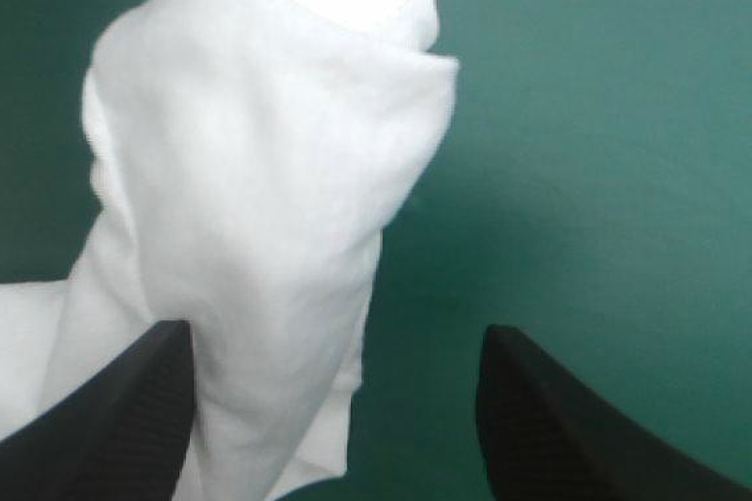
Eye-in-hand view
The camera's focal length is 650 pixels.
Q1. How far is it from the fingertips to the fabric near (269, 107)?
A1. About 0.051 m from the fabric near (269, 107).

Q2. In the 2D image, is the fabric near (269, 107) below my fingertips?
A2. No.

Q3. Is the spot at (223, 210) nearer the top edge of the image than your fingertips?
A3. Yes.

